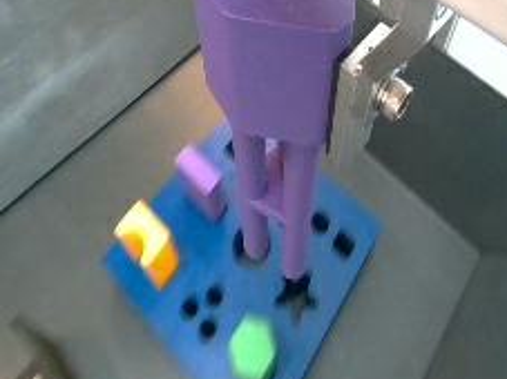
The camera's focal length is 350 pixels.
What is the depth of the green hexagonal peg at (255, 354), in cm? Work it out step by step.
True size ≈ 4.0 cm
Edge pixels: (228, 354), (275, 354)
Size in the image = 275 - 228 = 47 px
Distance = focal length * true size / size in the image = 350 * 4.0 / 47 = 29.8 cm
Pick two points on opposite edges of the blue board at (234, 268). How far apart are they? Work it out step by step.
True size ≈ 22.4 cm
Edge pixels: (155, 201), (320, 341)
Size in the image = sqrt((320 - 155)^2 + (341 - 201)^2) = 216 px
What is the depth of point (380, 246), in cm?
45.0
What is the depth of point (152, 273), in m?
0.35
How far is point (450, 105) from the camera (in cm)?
40.6
